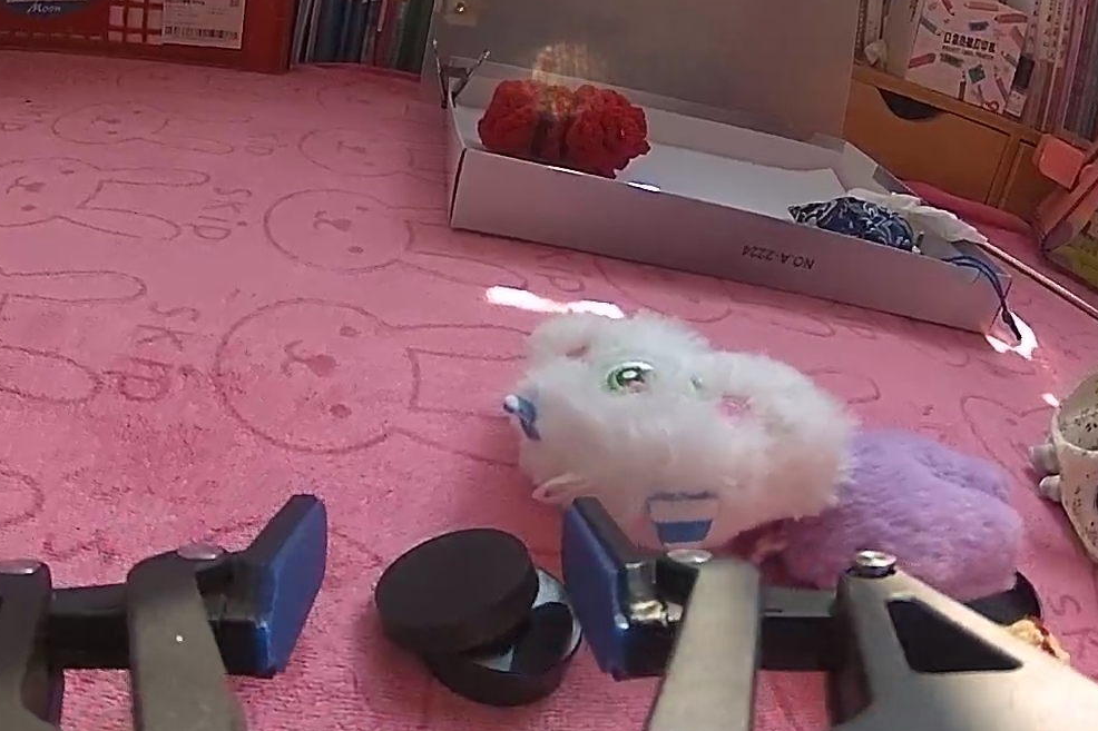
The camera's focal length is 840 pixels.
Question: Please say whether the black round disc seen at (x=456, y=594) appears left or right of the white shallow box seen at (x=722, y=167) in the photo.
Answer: left

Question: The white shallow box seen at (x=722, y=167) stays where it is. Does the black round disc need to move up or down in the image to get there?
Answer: up

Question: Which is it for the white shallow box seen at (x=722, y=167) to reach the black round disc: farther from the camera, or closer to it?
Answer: closer

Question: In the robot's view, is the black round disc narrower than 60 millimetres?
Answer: yes

